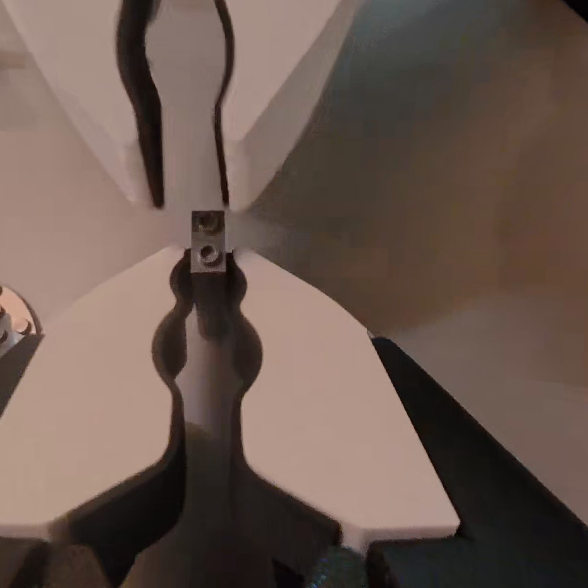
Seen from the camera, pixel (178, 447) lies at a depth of 0.073 metres.
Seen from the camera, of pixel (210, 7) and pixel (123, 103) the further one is pixel (210, 7).
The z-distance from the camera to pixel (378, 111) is 0.189 metres.
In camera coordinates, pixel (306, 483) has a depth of 0.070 metres.
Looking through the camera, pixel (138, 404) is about 0.077 metres away.
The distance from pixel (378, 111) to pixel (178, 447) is 0.153 metres.
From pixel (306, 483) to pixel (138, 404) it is 0.028 metres.
